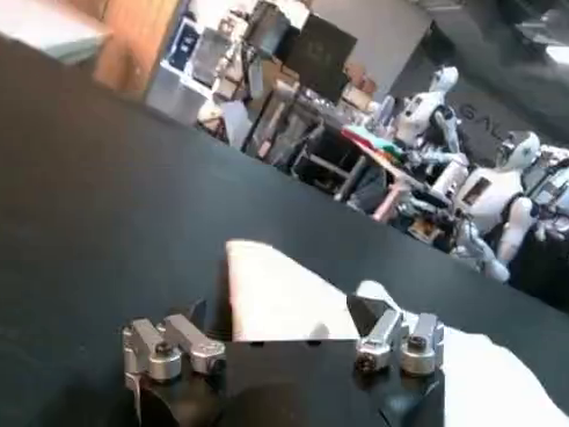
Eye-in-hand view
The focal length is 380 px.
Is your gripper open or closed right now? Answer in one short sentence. My gripper is open, with a gap between its two sides.
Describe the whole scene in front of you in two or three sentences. A white, cloth-like item lies on a dark surface just beyond the gripper. In the background is a cluttered workspace with boxes and equipment, and white humanoid robots stand on the right. The view is tilted and somewhat blurry.
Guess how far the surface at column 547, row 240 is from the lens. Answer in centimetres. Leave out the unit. 249.2
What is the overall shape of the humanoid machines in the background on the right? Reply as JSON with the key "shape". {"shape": "human-like, with a head, torso and arms"}
